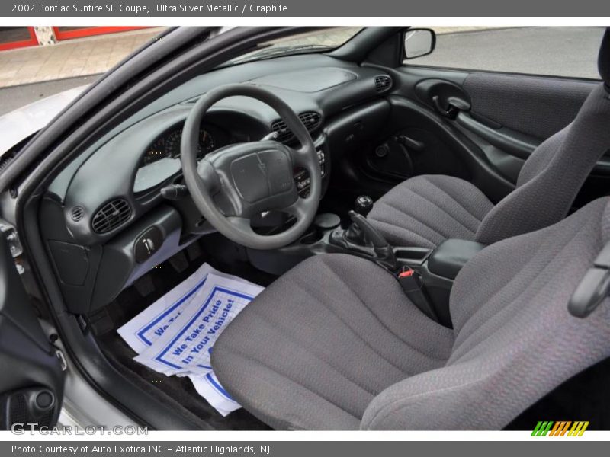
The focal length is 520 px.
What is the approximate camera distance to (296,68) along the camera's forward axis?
2297mm

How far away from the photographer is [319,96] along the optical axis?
213 cm

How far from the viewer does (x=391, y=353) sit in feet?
4.43

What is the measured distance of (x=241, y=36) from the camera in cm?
94

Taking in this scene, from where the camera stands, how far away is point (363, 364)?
4.31ft

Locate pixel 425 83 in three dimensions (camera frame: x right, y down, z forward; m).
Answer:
(0.55, -0.66, 2.37)

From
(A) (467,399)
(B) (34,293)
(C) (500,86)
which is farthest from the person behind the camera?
(C) (500,86)

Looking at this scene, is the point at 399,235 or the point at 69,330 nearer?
the point at 69,330

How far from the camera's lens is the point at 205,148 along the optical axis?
1.74 metres

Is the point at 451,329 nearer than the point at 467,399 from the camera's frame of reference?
No

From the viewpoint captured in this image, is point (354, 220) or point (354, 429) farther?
point (354, 220)

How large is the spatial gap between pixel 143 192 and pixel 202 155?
1.09ft

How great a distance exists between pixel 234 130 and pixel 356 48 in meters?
0.95

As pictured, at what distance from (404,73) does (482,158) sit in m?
0.54

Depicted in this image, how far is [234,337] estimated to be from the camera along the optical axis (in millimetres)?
1382

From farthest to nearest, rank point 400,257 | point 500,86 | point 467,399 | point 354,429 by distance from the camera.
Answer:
point 500,86 > point 400,257 > point 354,429 > point 467,399

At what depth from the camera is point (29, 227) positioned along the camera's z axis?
51.4 inches

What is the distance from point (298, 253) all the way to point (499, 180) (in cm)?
93

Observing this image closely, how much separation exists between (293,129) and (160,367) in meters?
0.91

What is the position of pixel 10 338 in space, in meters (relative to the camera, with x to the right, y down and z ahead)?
(-0.68, 0.25, 1.21)

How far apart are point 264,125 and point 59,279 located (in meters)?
0.81

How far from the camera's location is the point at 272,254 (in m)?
2.10

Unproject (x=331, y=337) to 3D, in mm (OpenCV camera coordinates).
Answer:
(69, 285, 1370)
